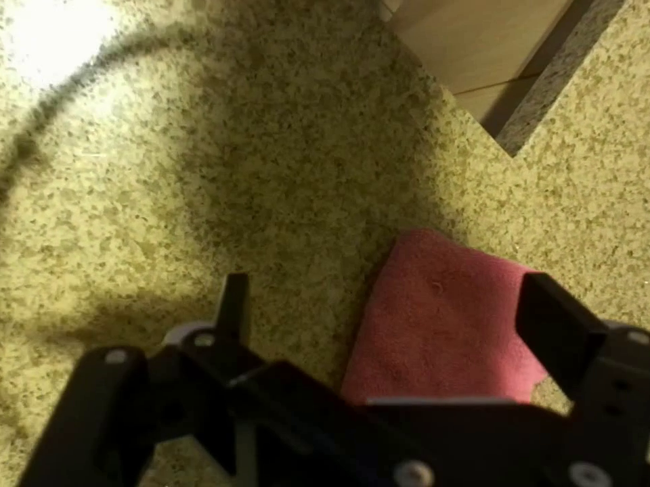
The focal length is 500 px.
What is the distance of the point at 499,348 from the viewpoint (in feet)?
1.060

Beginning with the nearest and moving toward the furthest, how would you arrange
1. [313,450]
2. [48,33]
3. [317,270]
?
[313,450] → [48,33] → [317,270]

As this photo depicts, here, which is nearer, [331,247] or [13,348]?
[13,348]

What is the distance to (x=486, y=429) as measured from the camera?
0.091m

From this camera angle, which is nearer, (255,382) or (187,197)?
(255,382)

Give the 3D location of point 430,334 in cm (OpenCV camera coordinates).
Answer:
(6.4, 5.6, 30.7)

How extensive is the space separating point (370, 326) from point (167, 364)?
20.2cm

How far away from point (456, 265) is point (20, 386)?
251mm

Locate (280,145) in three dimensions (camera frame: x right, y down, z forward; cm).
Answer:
(-2.6, -5.8, 29.2)

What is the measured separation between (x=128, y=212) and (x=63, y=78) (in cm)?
7.4

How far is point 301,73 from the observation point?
0.958ft

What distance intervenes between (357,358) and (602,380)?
0.216 meters

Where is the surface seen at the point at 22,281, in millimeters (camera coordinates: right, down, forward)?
(-155, 20, 246)

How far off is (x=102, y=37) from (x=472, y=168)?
0.790 ft

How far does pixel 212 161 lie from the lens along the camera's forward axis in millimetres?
278

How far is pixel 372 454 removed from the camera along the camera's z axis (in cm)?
7.3

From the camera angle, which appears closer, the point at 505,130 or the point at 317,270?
the point at 317,270

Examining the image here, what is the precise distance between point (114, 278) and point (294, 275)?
10.4cm

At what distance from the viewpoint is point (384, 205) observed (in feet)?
1.056

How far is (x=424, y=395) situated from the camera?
308 millimetres

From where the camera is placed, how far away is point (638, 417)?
0.087 metres

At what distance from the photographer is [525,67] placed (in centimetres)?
35.7

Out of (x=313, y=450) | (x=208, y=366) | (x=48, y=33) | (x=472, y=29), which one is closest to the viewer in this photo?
(x=313, y=450)
